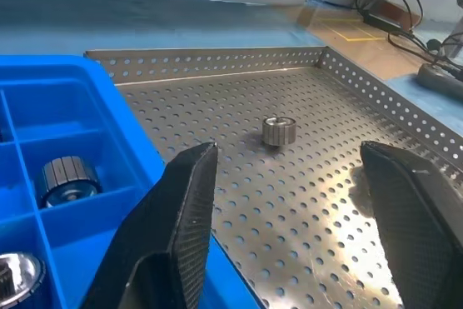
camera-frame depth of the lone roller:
324 millimeters
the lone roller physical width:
34 millimeters
